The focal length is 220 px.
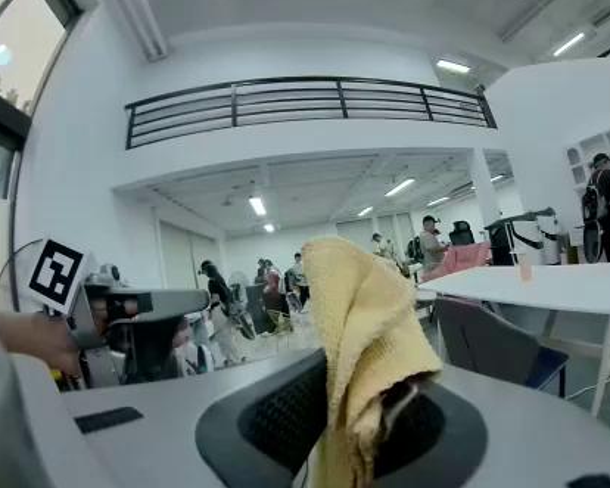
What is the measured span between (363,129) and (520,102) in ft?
9.86

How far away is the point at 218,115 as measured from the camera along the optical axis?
2774mm

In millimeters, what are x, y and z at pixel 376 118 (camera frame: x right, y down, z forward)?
(999, -1863, 2889)

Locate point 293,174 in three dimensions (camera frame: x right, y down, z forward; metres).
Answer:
(-0.216, -1.214, 3.854)

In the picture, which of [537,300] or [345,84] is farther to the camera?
[345,84]

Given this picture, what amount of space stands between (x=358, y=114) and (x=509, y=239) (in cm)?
280.9

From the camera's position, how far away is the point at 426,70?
3280 millimetres

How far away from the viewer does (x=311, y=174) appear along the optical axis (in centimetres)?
393.3

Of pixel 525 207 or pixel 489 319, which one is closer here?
pixel 489 319

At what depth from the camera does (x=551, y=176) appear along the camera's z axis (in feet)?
6.72

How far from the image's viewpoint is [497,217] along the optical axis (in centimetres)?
270.9

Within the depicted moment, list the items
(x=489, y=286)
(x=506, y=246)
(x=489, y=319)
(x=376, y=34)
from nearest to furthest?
1. (x=489, y=319)
2. (x=489, y=286)
3. (x=506, y=246)
4. (x=376, y=34)

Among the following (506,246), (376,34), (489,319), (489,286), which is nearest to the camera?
(489,319)

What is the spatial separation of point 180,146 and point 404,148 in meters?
2.93

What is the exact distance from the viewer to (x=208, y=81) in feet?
9.53

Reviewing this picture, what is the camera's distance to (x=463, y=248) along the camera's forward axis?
2277 millimetres

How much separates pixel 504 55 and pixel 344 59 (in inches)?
191.97

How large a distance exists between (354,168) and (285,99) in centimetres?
171.8

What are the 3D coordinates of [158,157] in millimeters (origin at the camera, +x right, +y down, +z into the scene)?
(-1836, -1031, 2486)

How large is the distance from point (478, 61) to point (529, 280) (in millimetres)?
6072

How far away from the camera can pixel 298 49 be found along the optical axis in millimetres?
3056

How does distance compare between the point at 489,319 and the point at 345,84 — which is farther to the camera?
the point at 345,84

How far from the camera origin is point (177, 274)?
178.22 inches
